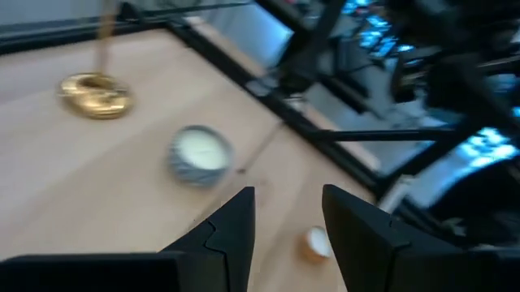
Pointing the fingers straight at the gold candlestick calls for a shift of 18.1 centimeters left and 1.7 centimeters up.
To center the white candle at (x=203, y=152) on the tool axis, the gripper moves 7.1 centimeters left and 4.1 centimeters down.
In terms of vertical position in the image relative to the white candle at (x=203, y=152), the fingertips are further down.
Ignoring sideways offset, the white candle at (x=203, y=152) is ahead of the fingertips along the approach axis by 15.5 centimeters.
